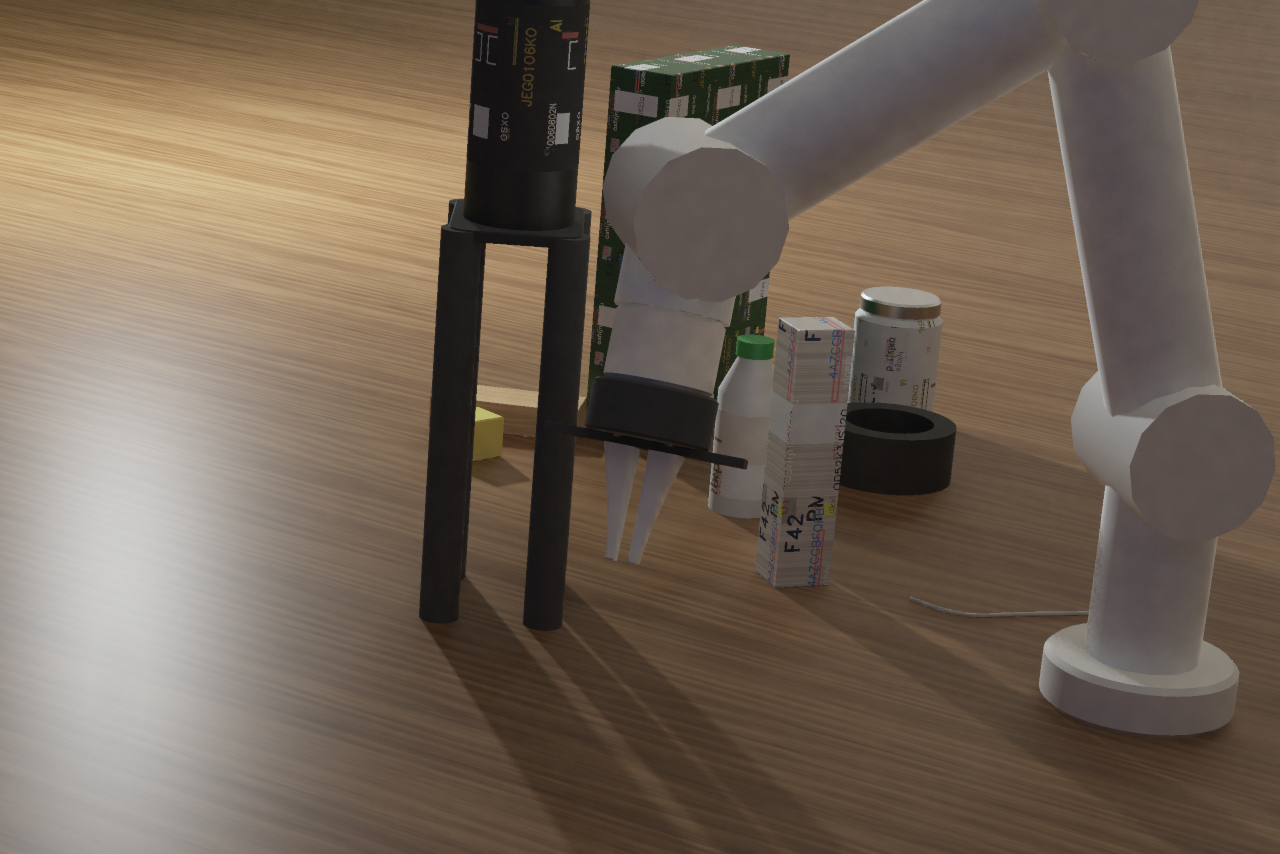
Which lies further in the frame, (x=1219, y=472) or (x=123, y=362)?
(x=123, y=362)

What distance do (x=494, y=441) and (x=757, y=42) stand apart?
2.775m

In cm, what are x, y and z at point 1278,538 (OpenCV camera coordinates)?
(52.3, 9.1, 216.0)

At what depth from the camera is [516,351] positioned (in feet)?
8.379

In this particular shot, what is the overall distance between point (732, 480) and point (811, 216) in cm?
126.4

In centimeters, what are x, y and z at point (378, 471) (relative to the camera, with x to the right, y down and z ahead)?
(-21.3, 3.6, 214.7)

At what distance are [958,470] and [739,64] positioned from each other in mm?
403

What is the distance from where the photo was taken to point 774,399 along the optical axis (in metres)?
1.936

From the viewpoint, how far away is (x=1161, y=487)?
167.6cm

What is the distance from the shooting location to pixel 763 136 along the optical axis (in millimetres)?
1639

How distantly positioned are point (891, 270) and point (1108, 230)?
1395 millimetres

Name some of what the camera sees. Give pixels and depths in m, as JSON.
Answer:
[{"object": "jar", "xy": [896, 347], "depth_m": 2.344}]

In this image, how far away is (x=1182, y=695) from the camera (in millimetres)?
1710

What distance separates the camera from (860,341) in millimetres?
2363

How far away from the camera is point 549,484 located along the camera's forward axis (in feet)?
5.886

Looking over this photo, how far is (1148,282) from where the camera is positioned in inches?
65.06

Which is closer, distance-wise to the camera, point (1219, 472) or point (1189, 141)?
point (1219, 472)

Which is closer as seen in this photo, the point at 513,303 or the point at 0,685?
the point at 0,685
